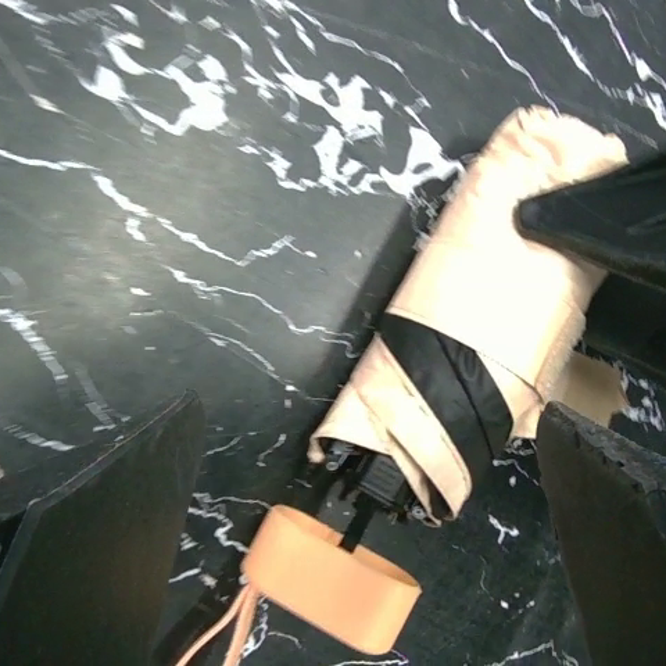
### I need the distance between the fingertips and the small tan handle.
roughly 61 millimetres

